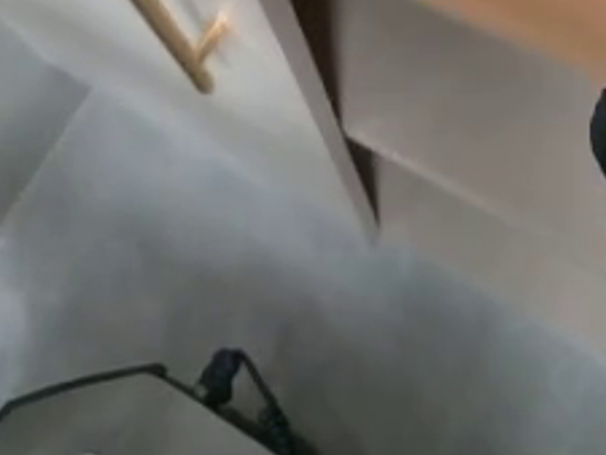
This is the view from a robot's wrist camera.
Depth to point 76,246, please.
approximately 43.0 inches
Which sits closer to the camera, point 529,308 or point 556,33, in this frame?
point 556,33
does point 249,410 sit closer to the lens than point 327,426 does
Answer yes or no.
yes
Tell me how far into the scene point 6,95 sits, measured from the camera.
approximately 38.5 inches
Determine the distance from point 76,246 to point 39,117.
approximately 6.7 inches
